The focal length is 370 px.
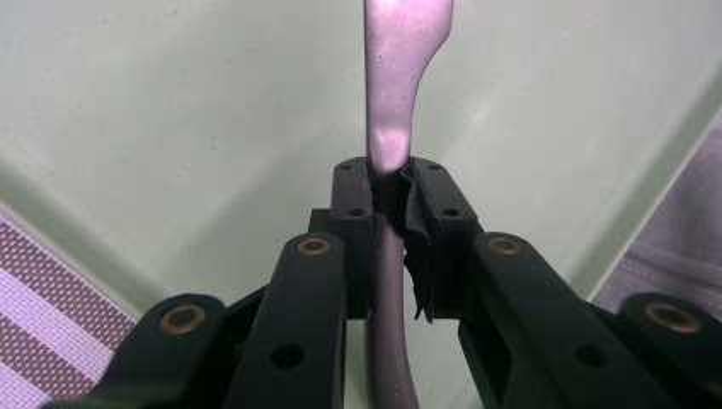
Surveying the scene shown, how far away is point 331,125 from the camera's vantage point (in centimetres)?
15.0

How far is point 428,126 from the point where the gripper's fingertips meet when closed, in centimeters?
6.2

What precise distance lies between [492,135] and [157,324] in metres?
0.150

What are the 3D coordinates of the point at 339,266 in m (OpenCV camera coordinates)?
(-0.004, 0.012, 0.070)

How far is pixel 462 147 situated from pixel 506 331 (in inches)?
4.44

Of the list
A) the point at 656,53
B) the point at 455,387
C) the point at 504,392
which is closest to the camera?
the point at 504,392

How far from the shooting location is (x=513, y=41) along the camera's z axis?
0.170 m

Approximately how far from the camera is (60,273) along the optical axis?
0.128 m

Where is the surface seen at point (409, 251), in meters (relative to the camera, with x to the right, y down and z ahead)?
(0.012, 0.011, 0.089)

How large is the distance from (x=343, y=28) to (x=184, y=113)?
7.2 centimetres

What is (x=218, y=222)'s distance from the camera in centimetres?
14.0

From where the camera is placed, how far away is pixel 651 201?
0.170m

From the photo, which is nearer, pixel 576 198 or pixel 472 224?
pixel 472 224

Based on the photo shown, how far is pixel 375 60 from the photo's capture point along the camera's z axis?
0.095 meters

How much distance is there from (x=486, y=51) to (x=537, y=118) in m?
0.039

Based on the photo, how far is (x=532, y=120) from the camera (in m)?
0.170

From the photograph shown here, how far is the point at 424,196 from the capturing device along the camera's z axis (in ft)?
0.300

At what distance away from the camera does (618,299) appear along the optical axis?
0.657 feet

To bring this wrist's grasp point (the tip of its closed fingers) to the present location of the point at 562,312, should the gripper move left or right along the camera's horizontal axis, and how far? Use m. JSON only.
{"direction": "right", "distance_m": 0.023}

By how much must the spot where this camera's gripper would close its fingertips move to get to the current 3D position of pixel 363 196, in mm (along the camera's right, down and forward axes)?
(-9, -4, -21)

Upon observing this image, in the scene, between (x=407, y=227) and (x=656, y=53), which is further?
(x=656, y=53)

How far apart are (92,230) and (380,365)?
111 mm

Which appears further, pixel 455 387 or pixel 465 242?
pixel 455 387

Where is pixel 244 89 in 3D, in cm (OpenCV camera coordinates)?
(-4.5, -4.5, 14.3)

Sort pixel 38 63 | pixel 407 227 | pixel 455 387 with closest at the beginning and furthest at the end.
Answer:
pixel 407 227 → pixel 38 63 → pixel 455 387

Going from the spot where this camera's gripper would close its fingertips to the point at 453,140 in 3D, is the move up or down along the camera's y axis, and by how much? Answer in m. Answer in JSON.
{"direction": "up", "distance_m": 0.030}

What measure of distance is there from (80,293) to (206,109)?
7.9 cm
